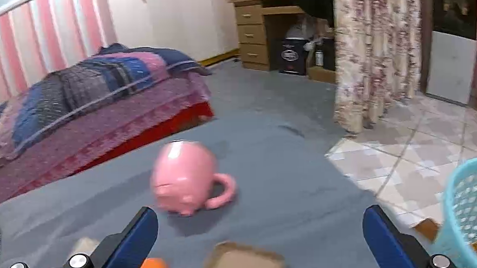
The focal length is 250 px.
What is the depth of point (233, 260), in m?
0.236
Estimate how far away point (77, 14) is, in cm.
204.1
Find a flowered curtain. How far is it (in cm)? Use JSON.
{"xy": [374, 34], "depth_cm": 101.4}
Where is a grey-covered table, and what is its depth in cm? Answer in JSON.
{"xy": [299, 173], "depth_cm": 34.0}
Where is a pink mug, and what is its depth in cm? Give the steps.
Pixel: (185, 179)
Edges: (181, 140), (200, 209)
Size in pixels = sqrt((200 - 181)^2 + (209 - 140)^2) = 72 px
Physical size ≈ 8.8 cm
Depth = focal length * physical size / size in pixels = 250 * 8.8 / 72 = 30.6 cm
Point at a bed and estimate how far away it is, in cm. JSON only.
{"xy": [75, 107], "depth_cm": 88.9}
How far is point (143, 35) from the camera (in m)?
2.209
